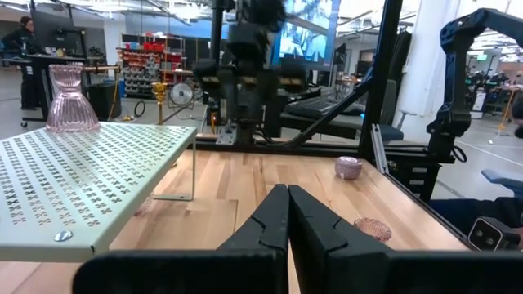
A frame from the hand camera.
Input: State the distance between the gripper fingertips and the ribbed pink cup at pixel [71, 118].
Output: 35.0 centimetres
